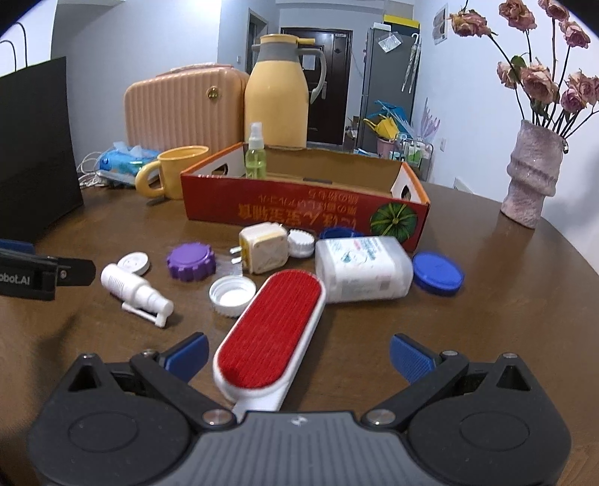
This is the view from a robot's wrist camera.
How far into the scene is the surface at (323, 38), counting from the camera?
329.2 cm

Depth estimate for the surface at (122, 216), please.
38.9 cm

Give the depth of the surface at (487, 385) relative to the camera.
6.1 cm

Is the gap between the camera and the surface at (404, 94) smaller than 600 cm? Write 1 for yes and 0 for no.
1

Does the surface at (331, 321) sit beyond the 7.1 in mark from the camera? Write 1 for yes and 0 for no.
1

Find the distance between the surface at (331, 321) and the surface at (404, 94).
304.7 cm

